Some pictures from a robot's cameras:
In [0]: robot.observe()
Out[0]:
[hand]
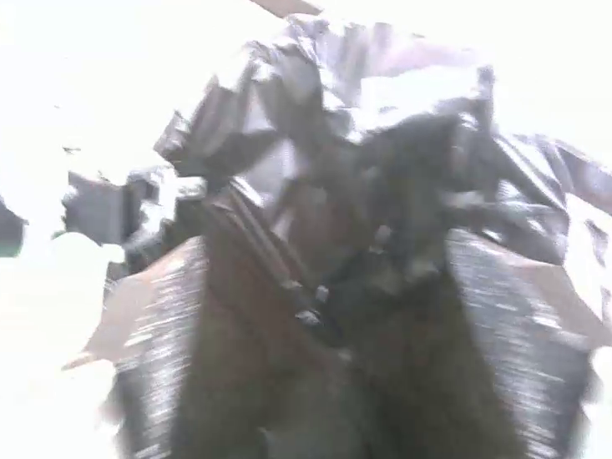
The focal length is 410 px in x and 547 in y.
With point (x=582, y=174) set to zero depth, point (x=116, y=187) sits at -328 millimeters.
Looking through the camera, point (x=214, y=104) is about 280 millimeters away.
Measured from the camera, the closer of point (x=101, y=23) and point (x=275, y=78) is point (x=275, y=78).
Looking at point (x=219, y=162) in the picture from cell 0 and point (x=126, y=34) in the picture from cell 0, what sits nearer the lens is point (x=219, y=162) in the picture from cell 0.
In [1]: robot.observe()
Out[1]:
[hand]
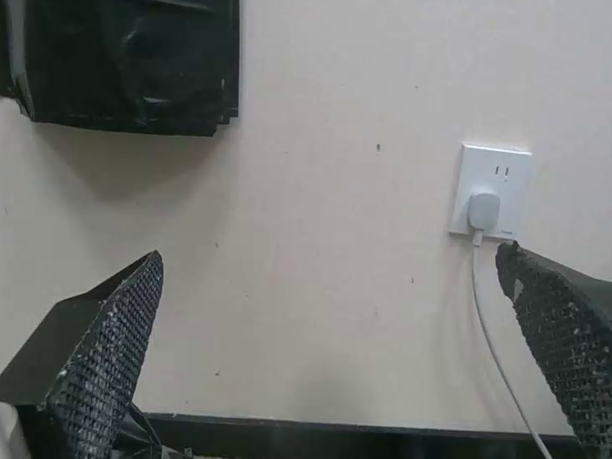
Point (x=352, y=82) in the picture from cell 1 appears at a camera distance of 504 millimeters.
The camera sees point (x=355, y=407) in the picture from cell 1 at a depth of 613 millimeters.
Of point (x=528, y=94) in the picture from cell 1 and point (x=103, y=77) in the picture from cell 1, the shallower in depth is point (x=103, y=77) in the picture from cell 1.
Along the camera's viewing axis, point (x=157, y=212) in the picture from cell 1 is 531 millimeters out.
